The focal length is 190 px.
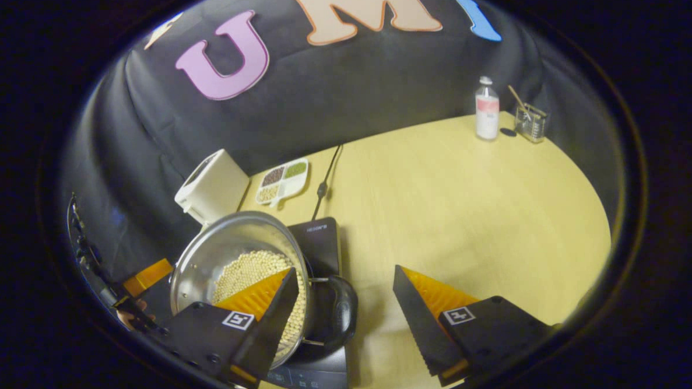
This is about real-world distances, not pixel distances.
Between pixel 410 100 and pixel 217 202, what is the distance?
60.5 cm

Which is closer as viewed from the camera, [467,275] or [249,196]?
[467,275]

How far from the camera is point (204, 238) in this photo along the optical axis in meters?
0.248

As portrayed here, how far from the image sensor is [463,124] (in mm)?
450

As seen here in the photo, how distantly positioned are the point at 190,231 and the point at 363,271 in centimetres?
76.4

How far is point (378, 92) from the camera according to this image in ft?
1.365

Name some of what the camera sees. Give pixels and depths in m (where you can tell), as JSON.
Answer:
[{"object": "red-and-white label", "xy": [487, 109], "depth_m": 0.297}, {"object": "small clear glass holder", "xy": [529, 122]}]

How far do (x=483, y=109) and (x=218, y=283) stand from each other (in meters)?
0.690

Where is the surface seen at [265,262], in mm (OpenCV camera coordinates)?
(-124, 118, 252)

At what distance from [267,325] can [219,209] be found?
44.5 cm

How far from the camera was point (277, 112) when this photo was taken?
44.1cm

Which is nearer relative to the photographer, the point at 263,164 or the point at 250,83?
the point at 250,83

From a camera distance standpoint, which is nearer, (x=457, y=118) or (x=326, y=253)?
(x=326, y=253)

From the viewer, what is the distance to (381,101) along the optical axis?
1.444 feet

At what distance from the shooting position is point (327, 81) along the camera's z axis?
0.383 meters

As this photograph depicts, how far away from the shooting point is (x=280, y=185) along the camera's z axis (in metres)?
0.470

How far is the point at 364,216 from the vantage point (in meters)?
0.341

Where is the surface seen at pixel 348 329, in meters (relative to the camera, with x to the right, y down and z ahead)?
(0.003, 0.152, 0.141)
